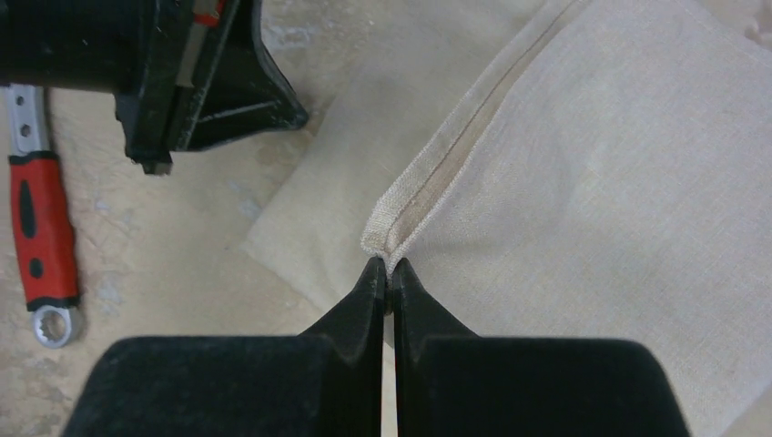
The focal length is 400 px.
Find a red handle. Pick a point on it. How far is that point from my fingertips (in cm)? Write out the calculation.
Where the fingertips would meet: pixel (389, 265), depth ~ 15.0 cm
Red handle: pixel (44, 236), depth ~ 26.3 cm
Ahead = object depth - fingertip depth = 26.3 - 15.0 = 11.3 cm
Right of the fingertips ~ -23.4 cm
Down from the fingertips ~ -0.8 cm
Total distance = sqrt(ahead**2 + right**2 + down**2) = sqrt(11.3**2 + (-23.4)**2 + (-0.8)**2) = 26.0 cm
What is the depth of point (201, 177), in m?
0.260
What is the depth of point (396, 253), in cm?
15.4
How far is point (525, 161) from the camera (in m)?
0.215
